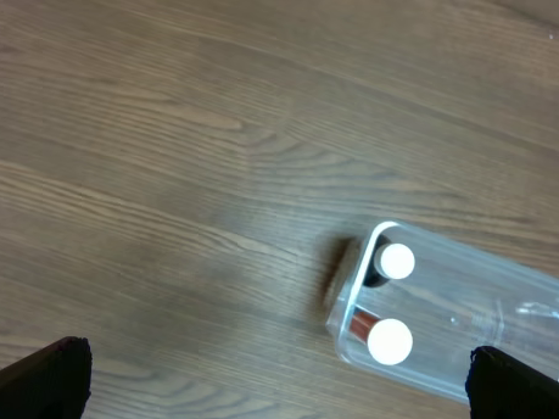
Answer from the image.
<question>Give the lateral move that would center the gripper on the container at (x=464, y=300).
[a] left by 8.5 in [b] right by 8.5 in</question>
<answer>[b]</answer>
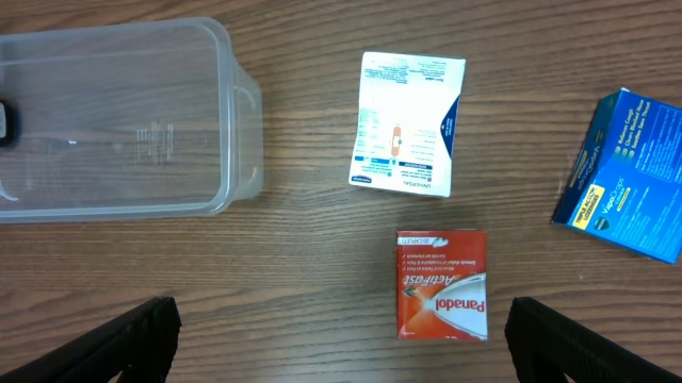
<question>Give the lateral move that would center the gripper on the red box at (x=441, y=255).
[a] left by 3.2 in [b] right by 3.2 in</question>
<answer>[b]</answer>
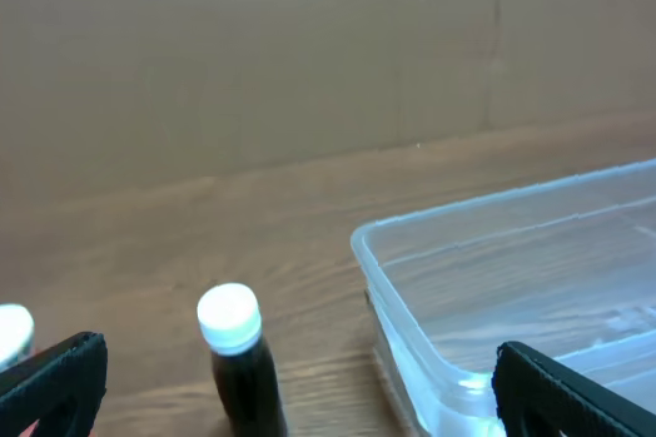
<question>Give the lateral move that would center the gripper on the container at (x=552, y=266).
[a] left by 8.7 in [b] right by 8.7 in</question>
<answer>[b]</answer>
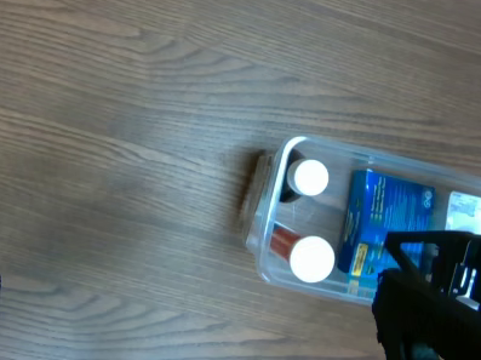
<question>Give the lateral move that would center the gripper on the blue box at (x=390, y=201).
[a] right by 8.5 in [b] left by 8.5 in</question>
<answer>[a]</answer>
